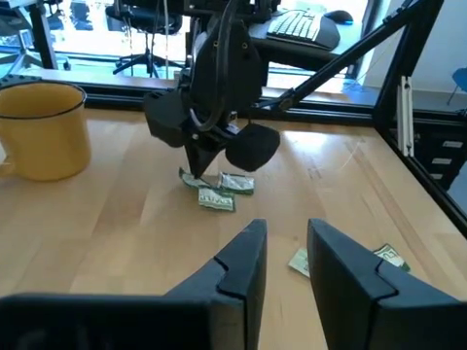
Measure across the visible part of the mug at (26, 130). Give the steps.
True span ≈ 12.7 cm
Endpoints: (26, 83), (26, 178)
Span in the image = 178 − 83 = 95 px
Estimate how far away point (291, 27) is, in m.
0.941
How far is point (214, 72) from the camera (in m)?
0.293
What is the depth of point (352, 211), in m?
0.434
